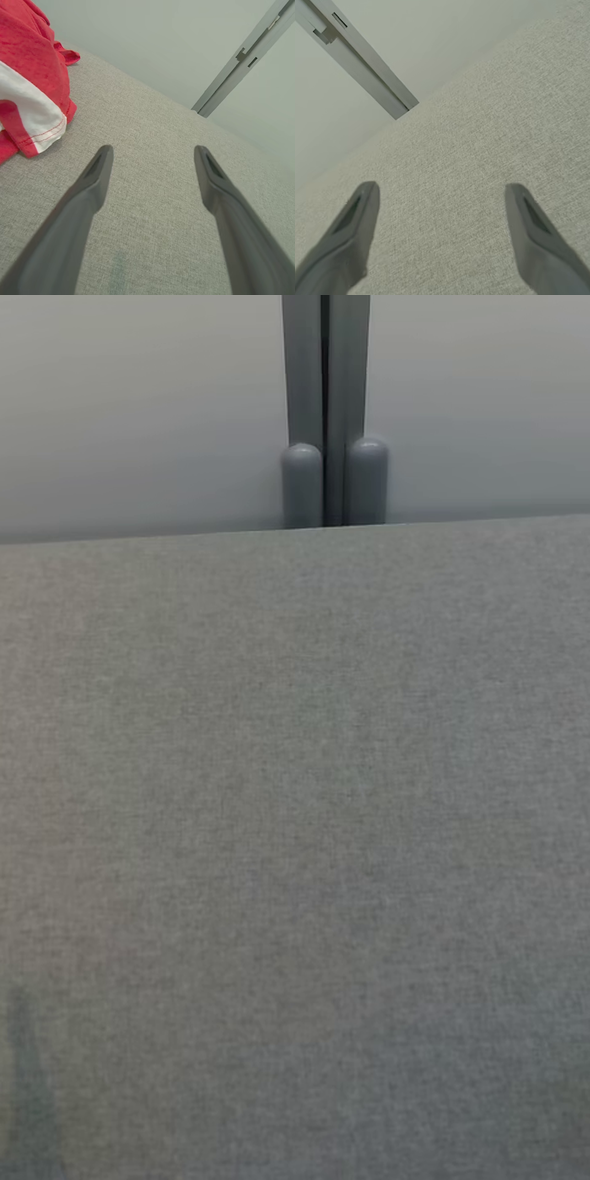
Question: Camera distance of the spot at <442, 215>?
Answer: 24.5 centimeters

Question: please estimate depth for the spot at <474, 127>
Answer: 29.6 centimeters

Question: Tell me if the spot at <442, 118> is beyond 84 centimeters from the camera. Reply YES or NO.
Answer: NO

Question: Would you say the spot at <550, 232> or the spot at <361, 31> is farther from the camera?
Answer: the spot at <361, 31>

